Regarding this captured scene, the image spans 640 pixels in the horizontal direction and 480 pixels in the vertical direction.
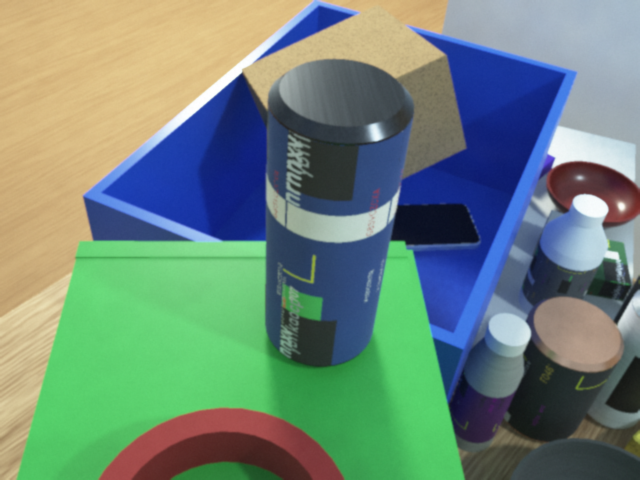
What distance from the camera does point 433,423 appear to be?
30.2 cm

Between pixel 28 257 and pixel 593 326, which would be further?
pixel 28 257

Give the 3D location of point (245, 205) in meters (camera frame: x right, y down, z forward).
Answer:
(-0.084, -0.039, 0.771)

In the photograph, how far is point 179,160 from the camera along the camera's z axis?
1.998ft

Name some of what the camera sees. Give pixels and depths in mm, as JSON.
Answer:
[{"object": "bowl", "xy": [597, 185], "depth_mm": 829}, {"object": "can", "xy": [331, 204], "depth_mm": 246}]

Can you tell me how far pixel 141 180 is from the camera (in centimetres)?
56.4

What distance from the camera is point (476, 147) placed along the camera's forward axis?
0.797 metres

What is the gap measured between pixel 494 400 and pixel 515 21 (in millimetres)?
706

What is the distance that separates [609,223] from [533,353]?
29.3 centimetres

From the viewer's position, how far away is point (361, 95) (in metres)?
0.242

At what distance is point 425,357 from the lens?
12.89 inches

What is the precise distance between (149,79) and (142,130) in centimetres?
27.4

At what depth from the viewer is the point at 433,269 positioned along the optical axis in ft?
2.351

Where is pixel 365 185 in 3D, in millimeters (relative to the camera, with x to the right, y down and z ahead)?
(16, -19, 242)

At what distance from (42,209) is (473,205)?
122.5 centimetres

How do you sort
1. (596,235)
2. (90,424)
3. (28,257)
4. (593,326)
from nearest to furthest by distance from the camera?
(90,424) → (593,326) → (596,235) → (28,257)

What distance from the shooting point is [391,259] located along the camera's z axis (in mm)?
374

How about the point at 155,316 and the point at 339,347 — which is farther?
the point at 155,316
